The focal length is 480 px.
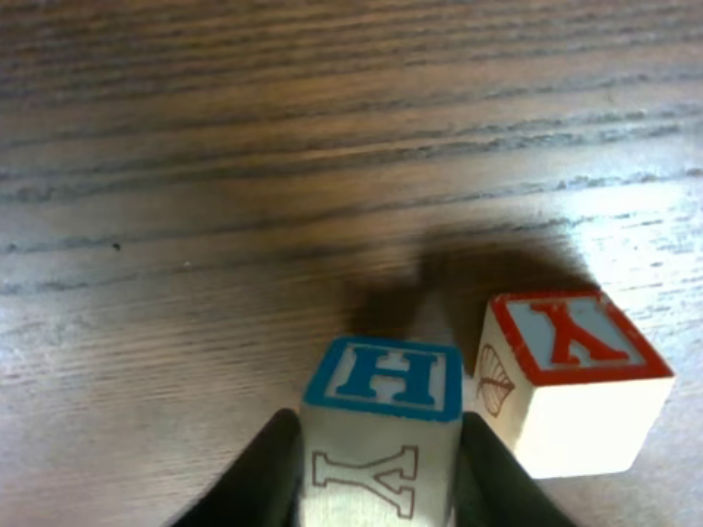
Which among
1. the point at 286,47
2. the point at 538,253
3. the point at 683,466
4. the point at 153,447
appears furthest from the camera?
the point at 683,466

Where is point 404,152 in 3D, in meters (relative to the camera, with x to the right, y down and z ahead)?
(0.011, -0.022, 0.094)

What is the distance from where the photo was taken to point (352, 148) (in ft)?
0.306

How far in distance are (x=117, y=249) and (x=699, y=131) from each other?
12.4cm

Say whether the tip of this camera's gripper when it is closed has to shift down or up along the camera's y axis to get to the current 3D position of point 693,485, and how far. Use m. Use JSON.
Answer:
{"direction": "down", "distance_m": 0.046}

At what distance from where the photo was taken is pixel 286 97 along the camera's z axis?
0.288ft

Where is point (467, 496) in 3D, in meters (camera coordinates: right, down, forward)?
(0.019, 0.039, 0.078)

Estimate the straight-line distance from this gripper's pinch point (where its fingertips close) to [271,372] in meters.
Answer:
0.039

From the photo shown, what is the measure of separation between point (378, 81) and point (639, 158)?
2.27 inches

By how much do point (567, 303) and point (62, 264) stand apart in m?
0.113

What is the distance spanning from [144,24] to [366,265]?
0.062m

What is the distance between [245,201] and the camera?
0.098m

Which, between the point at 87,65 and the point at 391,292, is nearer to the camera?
the point at 87,65

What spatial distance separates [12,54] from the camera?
0.270 ft

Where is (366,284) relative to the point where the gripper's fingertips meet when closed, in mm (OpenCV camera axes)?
(-1, -30, 16)

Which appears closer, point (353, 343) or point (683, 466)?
point (353, 343)

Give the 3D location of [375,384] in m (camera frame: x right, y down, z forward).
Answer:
(0.005, 0.023, 0.089)

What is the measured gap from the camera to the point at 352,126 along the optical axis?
91 millimetres

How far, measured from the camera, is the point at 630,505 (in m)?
0.170

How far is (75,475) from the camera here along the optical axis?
14.3 cm

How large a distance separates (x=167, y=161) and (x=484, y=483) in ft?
0.260

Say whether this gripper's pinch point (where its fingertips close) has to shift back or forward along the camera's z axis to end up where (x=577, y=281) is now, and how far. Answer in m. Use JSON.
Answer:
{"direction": "forward", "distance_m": 0.018}

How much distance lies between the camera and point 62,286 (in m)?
0.107

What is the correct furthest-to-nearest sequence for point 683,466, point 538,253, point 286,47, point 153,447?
point 683,466
point 153,447
point 538,253
point 286,47

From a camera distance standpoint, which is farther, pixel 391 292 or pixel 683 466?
pixel 683 466

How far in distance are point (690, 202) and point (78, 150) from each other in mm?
129

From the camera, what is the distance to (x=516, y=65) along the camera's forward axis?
8.6cm
